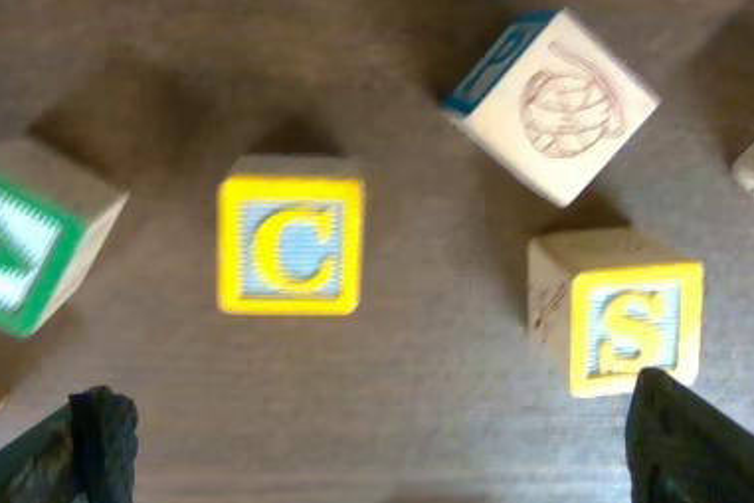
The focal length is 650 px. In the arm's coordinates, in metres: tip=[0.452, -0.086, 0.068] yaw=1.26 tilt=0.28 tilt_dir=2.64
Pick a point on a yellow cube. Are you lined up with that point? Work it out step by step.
Yellow cube: at (289, 199)
Spot straight below the gripper: (342, 310)
Gap right in the image ~ -0.011 m
Gap up in the image ~ 0.025 m
Image right, in the arm's axes = (cos(yaw), sin(yaw)) = (cos(1.26), sin(1.26)) = (0.306, 0.952)
Image up, in the arm's axes = (-sin(yaw), cos(yaw)) = (-0.952, 0.306)
Move = gap right * image right + gap up * image up = -0.011 * (0.306, 0.952) + 0.025 * (-0.952, 0.306) = (-0.027, -0.003) m
New position = tip + move = (0.452, -0.086) + (-0.027, -0.003) = (0.425, -0.089) m
Length of the move = sqrt((-0.027)**2 + (-0.003)**2) = 0.027 m
Lined up (within 0.02 m)? 0.027 >= 0.02, so no
